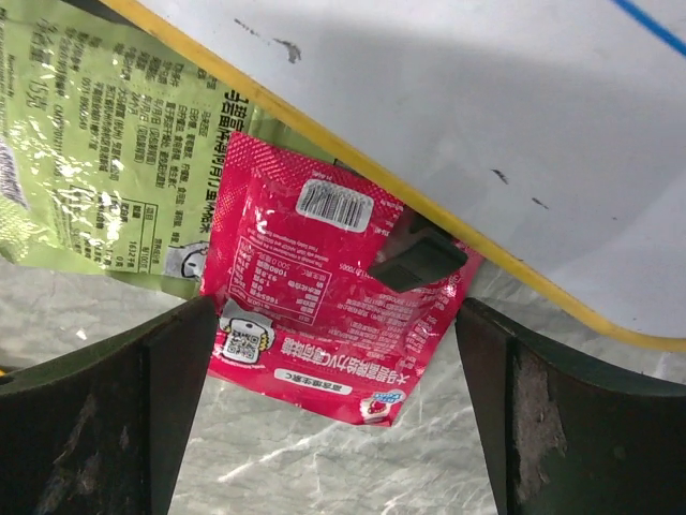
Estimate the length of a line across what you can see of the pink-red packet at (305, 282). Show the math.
True size: about 8.7 cm
Opposite edges: (209, 248), (443, 331)
Size in the image = sqrt((443 - 209)^2 + (331 - 248)^2) = 248 px
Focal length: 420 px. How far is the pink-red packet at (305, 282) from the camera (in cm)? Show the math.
Distance from the camera = focal length * true size / size in the image = 420 * 8.7 / 248 = 14.7 cm
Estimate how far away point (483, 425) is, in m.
0.117
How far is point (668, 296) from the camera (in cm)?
10.2
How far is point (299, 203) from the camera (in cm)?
12.9
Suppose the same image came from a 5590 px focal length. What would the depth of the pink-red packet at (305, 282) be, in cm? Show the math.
Distance from the camera = focal length * true size / size in the image = 5590 * 8.7 / 248 = 196.1 cm
